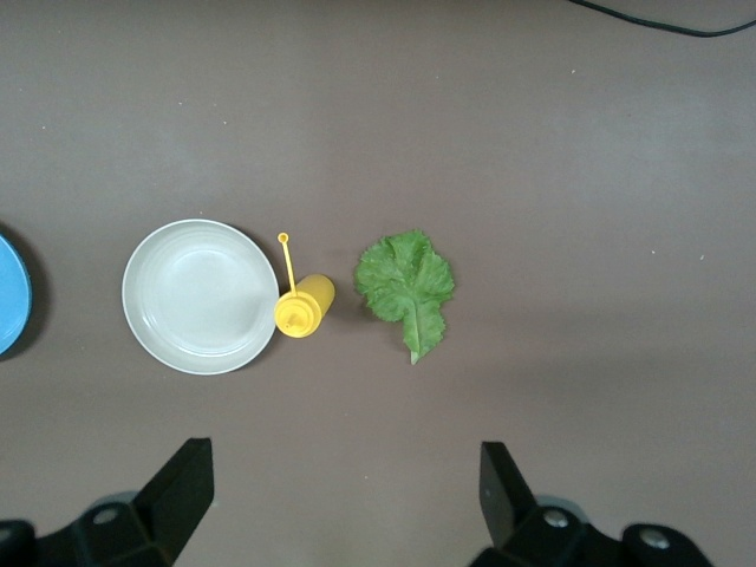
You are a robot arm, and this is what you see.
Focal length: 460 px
Camera's-eye view: which sideways move, right or left, would risk hitting the green lettuce leaf? right
Would pushing the green lettuce leaf toward the gripper mean moving it leftward in the camera's view? yes
